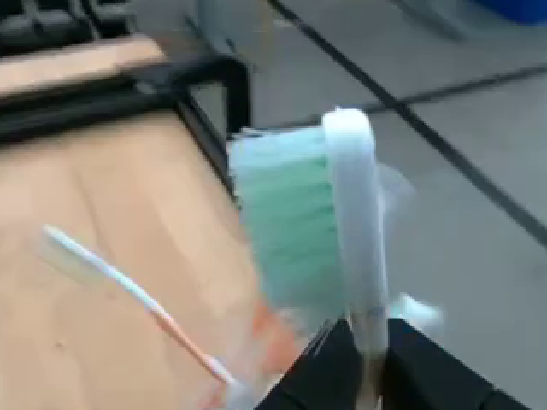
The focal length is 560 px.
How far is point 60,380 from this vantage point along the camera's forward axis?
0.361 metres

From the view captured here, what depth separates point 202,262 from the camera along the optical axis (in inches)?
17.30

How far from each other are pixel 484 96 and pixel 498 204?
0.692m

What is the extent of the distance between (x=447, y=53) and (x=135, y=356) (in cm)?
247.2

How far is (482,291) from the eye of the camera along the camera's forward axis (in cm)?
147.1

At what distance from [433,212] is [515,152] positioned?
495mm

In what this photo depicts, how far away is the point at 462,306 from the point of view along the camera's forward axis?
143.1cm

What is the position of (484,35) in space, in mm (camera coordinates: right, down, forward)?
(1044, -837, 2695)

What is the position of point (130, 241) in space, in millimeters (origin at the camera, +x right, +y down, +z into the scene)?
(-117, 31, 458)

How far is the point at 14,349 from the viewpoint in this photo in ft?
1.247

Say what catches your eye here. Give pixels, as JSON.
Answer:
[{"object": "green-and-white toothbrush", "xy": [334, 217]}]

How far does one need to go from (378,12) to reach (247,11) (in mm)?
680

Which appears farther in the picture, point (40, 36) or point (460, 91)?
point (460, 91)

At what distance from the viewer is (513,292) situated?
1465 millimetres

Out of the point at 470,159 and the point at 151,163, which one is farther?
the point at 470,159

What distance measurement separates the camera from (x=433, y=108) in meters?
2.183

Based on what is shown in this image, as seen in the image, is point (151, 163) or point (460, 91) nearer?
point (151, 163)

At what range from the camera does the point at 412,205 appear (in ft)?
5.717
